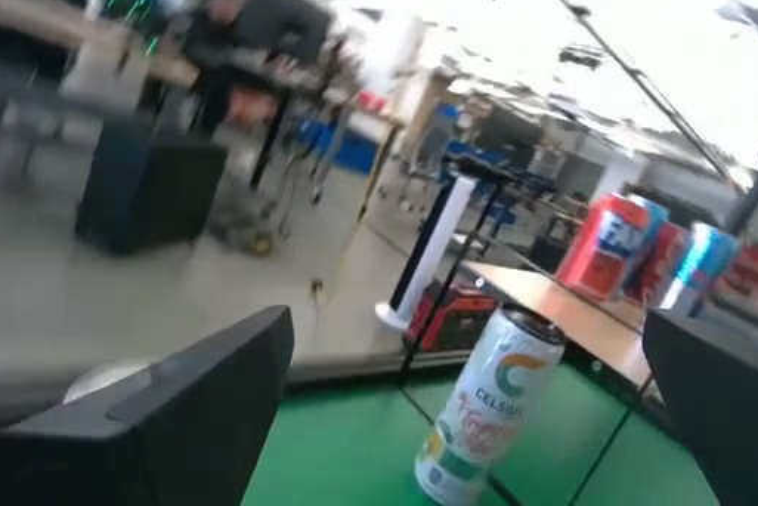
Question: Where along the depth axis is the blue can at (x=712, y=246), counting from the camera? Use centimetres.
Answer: 54.0 centimetres

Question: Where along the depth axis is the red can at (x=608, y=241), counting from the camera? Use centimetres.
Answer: 52.8 centimetres

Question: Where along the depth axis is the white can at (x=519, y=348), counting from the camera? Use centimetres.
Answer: 32.4 centimetres

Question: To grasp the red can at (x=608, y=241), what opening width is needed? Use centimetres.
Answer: 6.5 centimetres

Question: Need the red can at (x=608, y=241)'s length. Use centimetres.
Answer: 11.4 centimetres

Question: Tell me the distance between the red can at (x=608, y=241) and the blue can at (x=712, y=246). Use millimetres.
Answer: 125 millimetres

